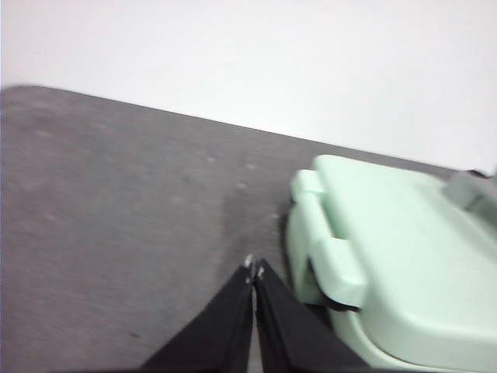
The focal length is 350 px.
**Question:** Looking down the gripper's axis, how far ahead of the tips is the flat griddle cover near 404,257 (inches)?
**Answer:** 4.7 inches

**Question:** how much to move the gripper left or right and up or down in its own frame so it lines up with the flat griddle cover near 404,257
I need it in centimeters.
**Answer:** right by 10.9 centimeters, down by 6.9 centimeters

